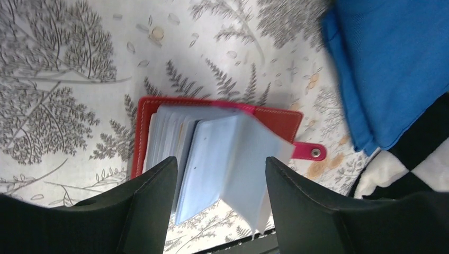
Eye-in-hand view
- how much further forward from the gripper tips to the red cover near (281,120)
Give it in mm.
- 72 millimeters.
- The floral cloth near (94,54) — how far ahead of the fingertips along the approach axis, in mm?
- 40 millimeters.
- What's the horizontal offset of the floral cloth near (94,54) from the tool tip in this view, in mm?
- Left by 76 millimeters.
- How far forward must the end effector still travel before its fingertips draw even with the blue cloth near (385,35), in mm?
- 119 millimeters.
- Does reaching the red cover mean moving the hand left or right?
- Right.
- Would lining up on the blue cloth near (385,35) mean heading right?
- Yep.
